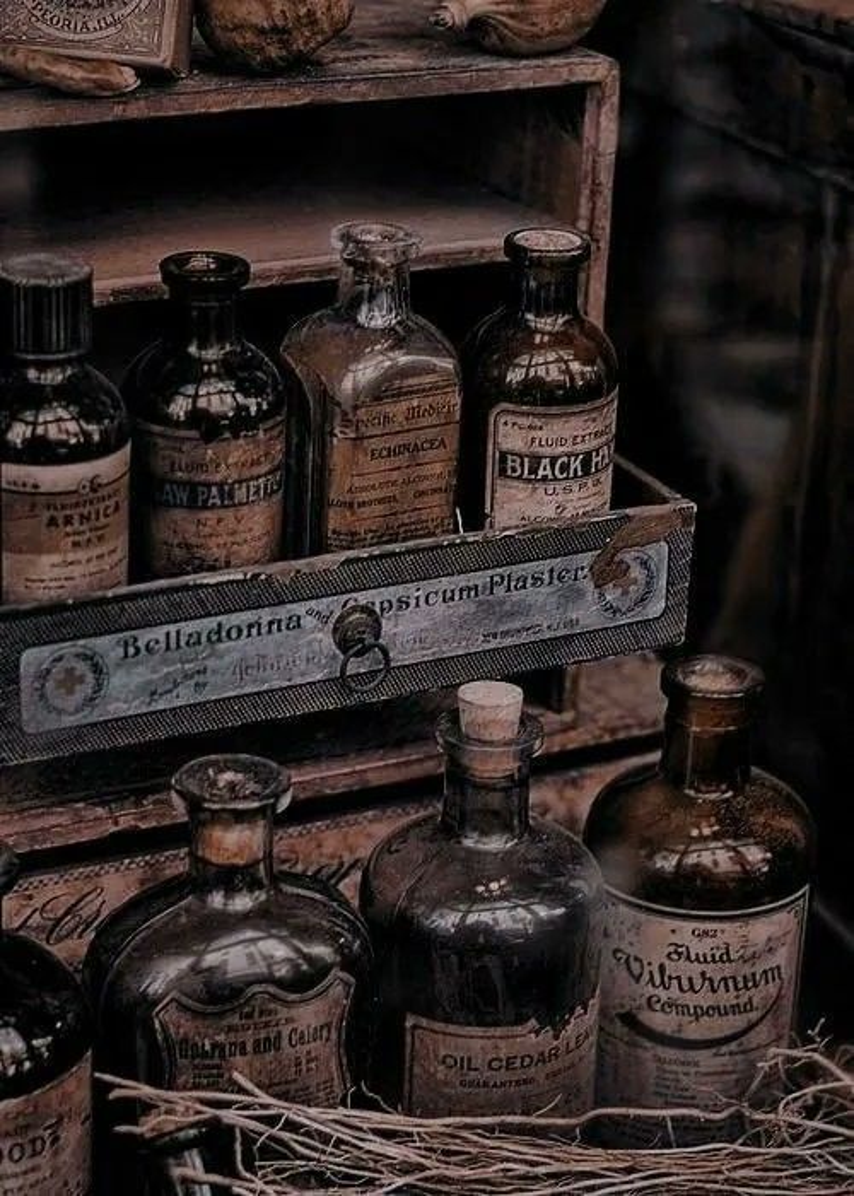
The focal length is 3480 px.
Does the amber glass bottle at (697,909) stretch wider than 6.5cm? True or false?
True
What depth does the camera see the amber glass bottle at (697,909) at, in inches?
The camera is 56.4in from the amber glass bottle at (697,909).
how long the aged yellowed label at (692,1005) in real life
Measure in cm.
It measures roughly 12.9cm.
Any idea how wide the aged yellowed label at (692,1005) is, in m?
About 0.081m, judging by the image.
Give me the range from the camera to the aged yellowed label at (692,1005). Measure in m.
1.440m.
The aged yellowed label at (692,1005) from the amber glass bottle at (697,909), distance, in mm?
Approximately 41mm.
